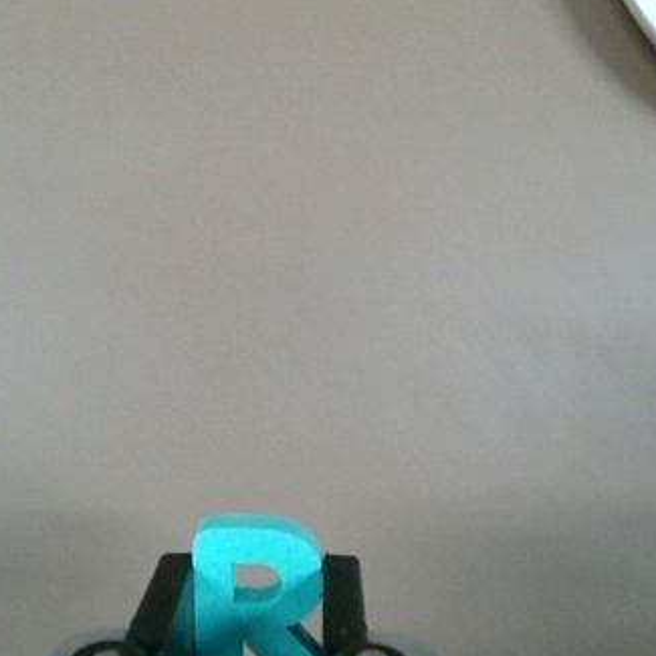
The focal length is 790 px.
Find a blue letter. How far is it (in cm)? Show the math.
Location: (235, 614)
Opposite edges: (257, 515), (257, 654)
Apparent size = 654 − 515 = 139 px
Actual size ≈ 2.6 cm
Depth = focal length × actual size / apparent size = 790 × 2.6 / 139 = 14.8 cm
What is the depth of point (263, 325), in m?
0.298
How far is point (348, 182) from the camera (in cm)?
30.8
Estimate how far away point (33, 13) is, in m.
0.304
